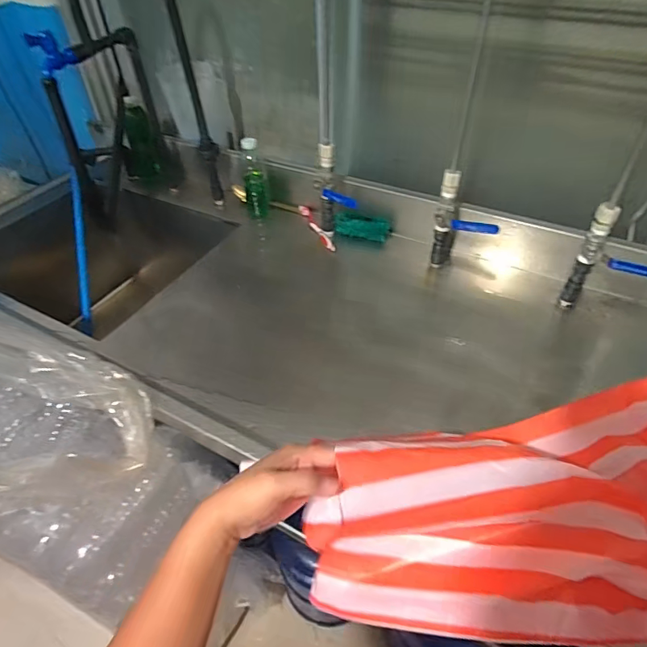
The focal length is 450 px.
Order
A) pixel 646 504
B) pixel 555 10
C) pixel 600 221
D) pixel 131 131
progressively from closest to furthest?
pixel 646 504, pixel 600 221, pixel 555 10, pixel 131 131

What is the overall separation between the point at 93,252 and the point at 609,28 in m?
1.363

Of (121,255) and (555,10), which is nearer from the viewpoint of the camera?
(555,10)

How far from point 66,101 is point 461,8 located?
106.5 centimetres

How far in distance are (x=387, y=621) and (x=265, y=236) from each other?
0.889 m

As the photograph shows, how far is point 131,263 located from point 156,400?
95.2cm

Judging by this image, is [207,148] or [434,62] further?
[207,148]

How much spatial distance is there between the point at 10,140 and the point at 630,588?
1.602 metres

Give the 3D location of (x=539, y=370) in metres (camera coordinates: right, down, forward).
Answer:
(0.435, 0.094, 0.903)

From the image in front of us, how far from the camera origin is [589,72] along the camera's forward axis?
2.539 ft

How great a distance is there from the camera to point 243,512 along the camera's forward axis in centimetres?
35.3

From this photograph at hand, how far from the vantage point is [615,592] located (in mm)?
390

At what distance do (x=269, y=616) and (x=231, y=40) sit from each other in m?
1.537

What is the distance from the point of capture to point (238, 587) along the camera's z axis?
3.662ft

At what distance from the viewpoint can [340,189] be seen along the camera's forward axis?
0.979 metres

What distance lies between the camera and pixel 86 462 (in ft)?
2.029

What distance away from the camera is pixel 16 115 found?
49.20 inches

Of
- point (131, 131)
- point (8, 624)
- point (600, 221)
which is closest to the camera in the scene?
point (600, 221)

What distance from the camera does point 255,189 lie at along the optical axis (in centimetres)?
104.3

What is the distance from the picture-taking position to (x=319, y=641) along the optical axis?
1271 millimetres

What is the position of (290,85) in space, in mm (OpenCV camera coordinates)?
(-80, -569, 1075)

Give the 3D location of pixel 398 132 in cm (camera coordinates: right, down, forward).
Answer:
(16.7, -42.3, 99.4)

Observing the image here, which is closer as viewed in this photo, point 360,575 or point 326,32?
point 360,575
